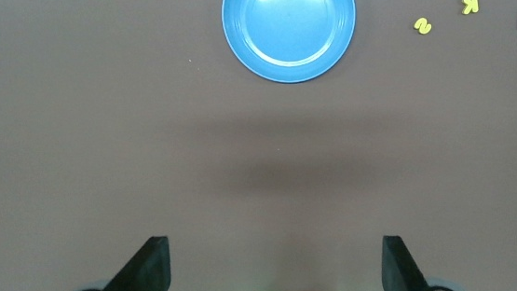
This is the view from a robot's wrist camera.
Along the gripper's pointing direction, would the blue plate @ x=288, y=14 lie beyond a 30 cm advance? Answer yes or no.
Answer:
yes
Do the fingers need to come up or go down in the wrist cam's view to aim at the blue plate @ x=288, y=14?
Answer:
up
